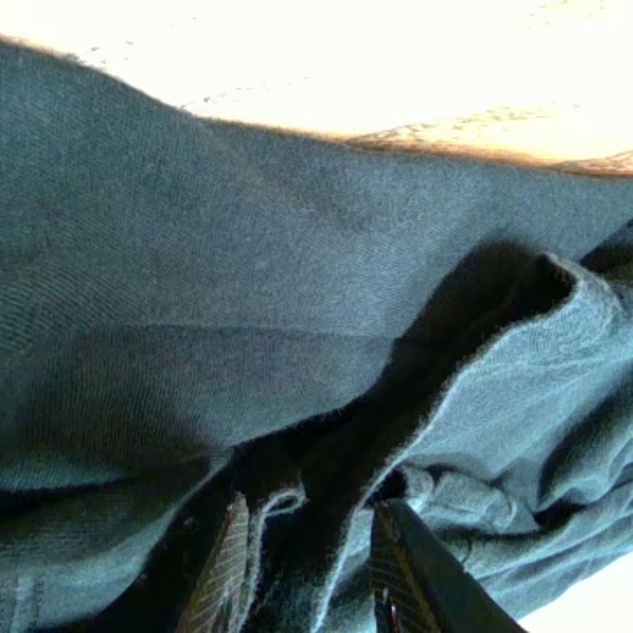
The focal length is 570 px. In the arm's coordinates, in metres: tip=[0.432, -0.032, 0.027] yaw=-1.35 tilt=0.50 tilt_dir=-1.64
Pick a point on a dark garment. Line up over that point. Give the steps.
Dark garment: pixel (122, 310)
Where the gripper would land: (234, 397)
Gap right in the picture ≈ -0.018 m
Gap up in the picture ≈ 0.026 m
Picture right, in the arm's axes = (cos(yaw), sin(yaw)) = (cos(-1.35), sin(-1.35)) = (0.219, -0.976)
Picture up, in the arm's axes = (-sin(yaw), cos(yaw)) = (0.976, 0.219)
Move = gap right × picture right + gap up × picture up = -0.018 × (0.219, -0.976) + 0.026 × (0.976, 0.219) = (0.021, 0.023) m
Goal = tip + move = (0.432, -0.032) + (0.021, 0.023) = (0.453, -0.009) m
Distance to move = √(0.021² + 0.023²) = 0.031 m
Lined up to begin with (within 0.02 m)? 0.031 ≥ 0.02, so no
